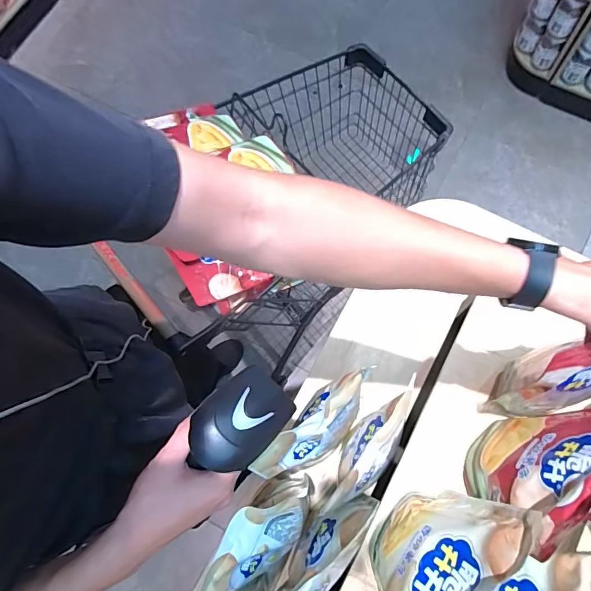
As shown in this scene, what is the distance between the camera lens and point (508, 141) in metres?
1.801

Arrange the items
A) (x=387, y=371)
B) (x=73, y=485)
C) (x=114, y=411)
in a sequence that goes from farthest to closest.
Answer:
(x=387, y=371)
(x=114, y=411)
(x=73, y=485)

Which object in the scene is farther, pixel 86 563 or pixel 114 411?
pixel 114 411

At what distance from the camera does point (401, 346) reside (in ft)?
2.582

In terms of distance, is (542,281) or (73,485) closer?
(542,281)

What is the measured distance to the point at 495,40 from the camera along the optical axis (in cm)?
202.0

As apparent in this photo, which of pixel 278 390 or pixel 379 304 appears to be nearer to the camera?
pixel 278 390

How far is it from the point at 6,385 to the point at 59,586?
0.661ft

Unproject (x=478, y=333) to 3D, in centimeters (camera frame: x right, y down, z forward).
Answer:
(29.5, 6.4, 64.9)

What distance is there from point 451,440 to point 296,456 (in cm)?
24.5

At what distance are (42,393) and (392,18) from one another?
7.320 feet

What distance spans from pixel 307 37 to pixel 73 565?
220.9 cm

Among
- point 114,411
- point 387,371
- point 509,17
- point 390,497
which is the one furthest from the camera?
point 509,17

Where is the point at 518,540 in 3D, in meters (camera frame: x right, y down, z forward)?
(0.203, 0.223, 0.341)

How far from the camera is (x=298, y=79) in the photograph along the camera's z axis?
101.7cm

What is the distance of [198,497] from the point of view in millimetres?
356

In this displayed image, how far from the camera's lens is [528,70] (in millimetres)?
1805

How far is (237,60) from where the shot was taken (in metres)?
2.134

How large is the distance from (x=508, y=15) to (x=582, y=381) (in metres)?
2.236

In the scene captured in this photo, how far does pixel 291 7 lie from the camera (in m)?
2.034

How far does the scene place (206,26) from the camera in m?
2.133

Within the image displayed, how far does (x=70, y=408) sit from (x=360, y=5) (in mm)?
2210

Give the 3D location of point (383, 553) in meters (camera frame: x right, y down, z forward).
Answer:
(0.111, 0.326, 0.483)
